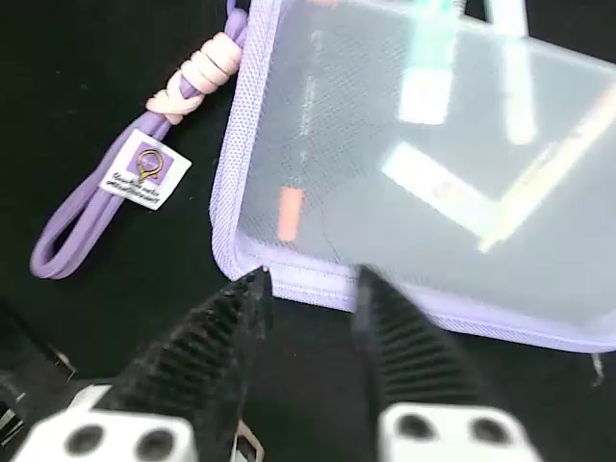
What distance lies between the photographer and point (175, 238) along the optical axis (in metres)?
0.21

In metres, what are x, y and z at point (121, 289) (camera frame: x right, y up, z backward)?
(-0.089, -0.031, -0.215)

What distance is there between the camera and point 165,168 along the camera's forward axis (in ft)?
0.65

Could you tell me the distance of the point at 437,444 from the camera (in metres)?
0.07

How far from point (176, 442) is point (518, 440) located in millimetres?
57

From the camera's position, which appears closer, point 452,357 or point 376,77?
point 452,357

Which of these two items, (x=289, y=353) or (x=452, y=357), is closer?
(x=452, y=357)

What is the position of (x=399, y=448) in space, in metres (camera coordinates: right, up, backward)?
(0.016, -0.036, -0.071)

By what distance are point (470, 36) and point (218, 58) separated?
0.11m

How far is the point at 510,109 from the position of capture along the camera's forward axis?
200mm

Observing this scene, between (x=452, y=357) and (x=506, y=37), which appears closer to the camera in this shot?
(x=452, y=357)

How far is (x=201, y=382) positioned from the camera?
9.1 centimetres

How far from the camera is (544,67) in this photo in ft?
0.64

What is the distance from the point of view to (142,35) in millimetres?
184

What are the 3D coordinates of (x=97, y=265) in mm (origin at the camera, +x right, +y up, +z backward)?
(-98, -19, -211)

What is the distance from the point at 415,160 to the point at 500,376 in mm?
135

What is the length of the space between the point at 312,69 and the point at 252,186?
0.189 feet

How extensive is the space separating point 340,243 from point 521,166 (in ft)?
0.31

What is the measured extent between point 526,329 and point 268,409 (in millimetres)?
142

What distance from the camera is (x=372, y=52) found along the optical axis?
188mm

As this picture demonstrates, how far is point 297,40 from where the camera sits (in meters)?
0.18
